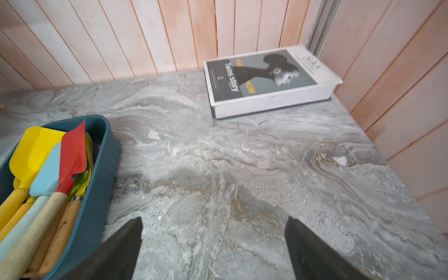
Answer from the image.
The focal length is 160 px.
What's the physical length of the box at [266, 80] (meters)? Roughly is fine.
0.28
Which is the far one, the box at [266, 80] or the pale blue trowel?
box
